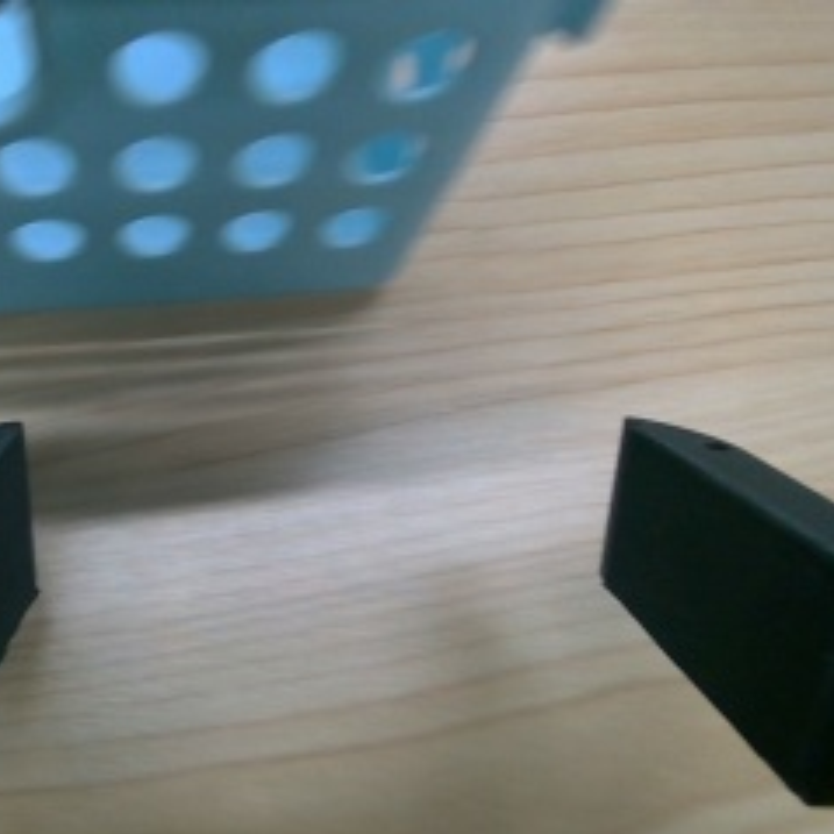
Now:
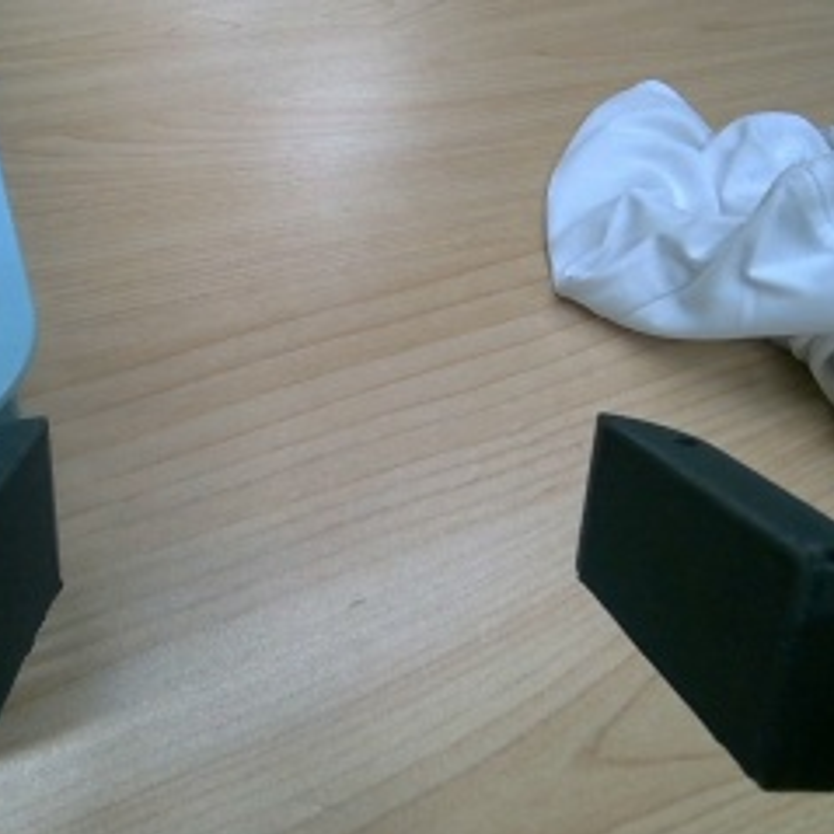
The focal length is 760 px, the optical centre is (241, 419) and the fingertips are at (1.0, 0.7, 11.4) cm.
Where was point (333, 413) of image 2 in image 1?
[728, 185]
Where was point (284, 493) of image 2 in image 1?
[679, 261]
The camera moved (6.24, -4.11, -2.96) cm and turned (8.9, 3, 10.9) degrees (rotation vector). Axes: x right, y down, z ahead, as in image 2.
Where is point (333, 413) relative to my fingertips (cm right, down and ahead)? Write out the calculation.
In image 1: (728, 185)
Lens distortion: small
Corrected for the turn = (728, 185) rotated by (-8.9, -3, -10.9) degrees = (617, 237)
Shift in x = 617 − 333 = 284 px
Pixels from centre = 617 − 241 = 376 px
Depth = (focal length × move right − pixels from centre × move ahead) / shift = (760 × 6.24 − 376 × (-2.96)) / 284 = (4742.4 − (-1112.96)) / 284 = 5855.36 / 284 = 20.6 cm
Right of the camera = (x − centre x) × depth / focal length = (333 − 241) × 20.6 / 760 = 2.5 cm
Down from the camera = (y − centre y) × depth / focal length = (413 − 419) × 20.6 / 760 = -0.2 cm
From the fingertips = (right, down, depth) − fingertips = (2.5, -0.2, 20.6) − (1.0, 0.7, 11.4) = (1.5, -0.9, 9.2) cm
Would closing now pinch that exact spot? no
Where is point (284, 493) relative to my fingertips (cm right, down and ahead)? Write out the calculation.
In image 1: (679, 261)
Lens distortion: small
Corrected for the turn = (679, 261) rotated by (-8.9, -3, -10.9) degrees = (592, 312)
Shift in x = 592 − 284 = 308 px
Pixels from centre = 592 − 241 = 351 px
Depth = (focal length × move right − pixels from centre × move ahead) / shift = (760 × 6.24 − 351 × (-2.96)) / 308 = (4742.4 − (-1038.96)) / 308 = 5781.36 / 308 = 18.8 cm
Right of the camera = (x − centre x) × depth / focal length = (284 − 241) × 18.8 / 760 = 1.1 cm
Down from the camera = (y − centre y) × depth / focal length = (493 − 419) × 18.8 / 760 = 1.8 cm
From the fingertips = (right, down, depth) − fingertips = (1.1, 1.8, 18.8) − (1.0, 0.7, 11.4) = (0.1, 1.1, 7.4) cm
Would closing now pinch that exact spot? no
